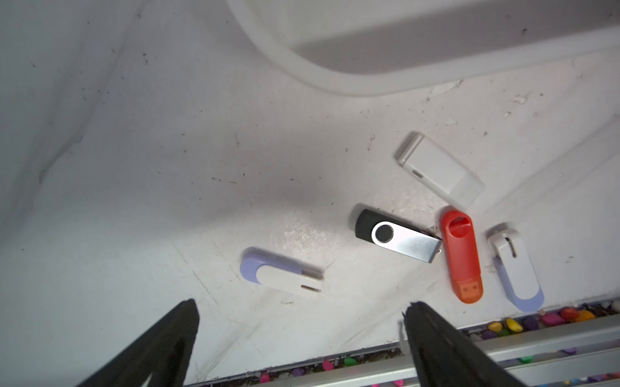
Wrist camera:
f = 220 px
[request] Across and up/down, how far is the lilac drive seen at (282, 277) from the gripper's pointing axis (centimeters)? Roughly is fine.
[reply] left: 2 centimeters; down: 3 centimeters
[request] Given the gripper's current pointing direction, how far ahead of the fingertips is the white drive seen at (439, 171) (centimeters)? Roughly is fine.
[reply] 6 centimeters
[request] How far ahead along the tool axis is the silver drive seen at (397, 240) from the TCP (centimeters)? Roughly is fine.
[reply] 5 centimeters
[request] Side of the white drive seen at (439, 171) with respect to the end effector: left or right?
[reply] right
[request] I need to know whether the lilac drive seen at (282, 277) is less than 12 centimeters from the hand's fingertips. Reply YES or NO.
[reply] YES
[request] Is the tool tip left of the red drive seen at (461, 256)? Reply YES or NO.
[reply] YES
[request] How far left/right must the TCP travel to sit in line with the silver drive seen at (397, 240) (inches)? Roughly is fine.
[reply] right: 2 inches
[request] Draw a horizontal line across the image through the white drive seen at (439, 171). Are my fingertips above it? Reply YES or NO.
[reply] NO
